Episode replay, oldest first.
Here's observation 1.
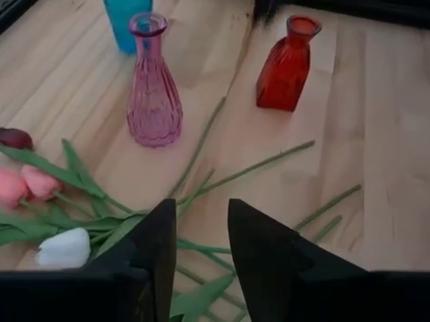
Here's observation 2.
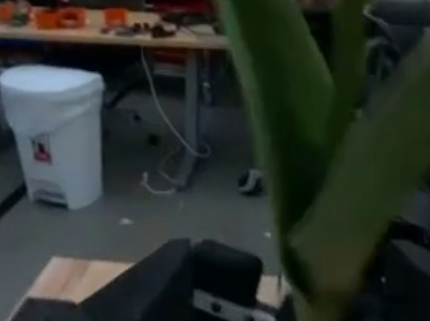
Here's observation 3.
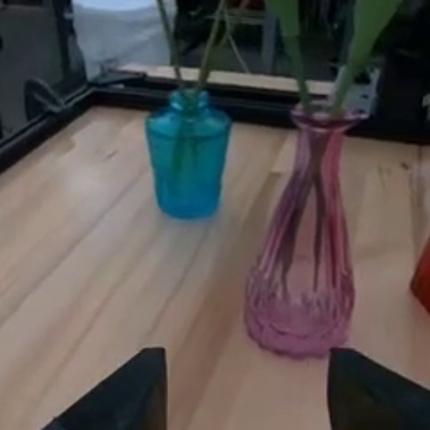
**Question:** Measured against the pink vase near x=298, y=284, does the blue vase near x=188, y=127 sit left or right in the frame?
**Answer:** left

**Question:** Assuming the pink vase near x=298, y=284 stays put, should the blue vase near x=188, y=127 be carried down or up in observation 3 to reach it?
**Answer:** down

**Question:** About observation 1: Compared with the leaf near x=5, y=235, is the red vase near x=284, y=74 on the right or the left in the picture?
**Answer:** right

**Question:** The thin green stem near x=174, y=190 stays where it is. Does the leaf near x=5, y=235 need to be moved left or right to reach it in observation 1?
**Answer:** right

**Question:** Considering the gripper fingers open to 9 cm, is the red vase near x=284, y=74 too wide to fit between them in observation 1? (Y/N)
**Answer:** N

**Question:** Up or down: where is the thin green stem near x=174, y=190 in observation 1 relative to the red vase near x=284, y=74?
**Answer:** down

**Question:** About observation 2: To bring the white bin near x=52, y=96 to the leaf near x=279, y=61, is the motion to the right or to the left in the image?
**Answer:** right

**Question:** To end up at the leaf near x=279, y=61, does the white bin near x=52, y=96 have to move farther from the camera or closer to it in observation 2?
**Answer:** closer

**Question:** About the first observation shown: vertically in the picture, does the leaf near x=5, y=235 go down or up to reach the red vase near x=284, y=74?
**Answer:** up

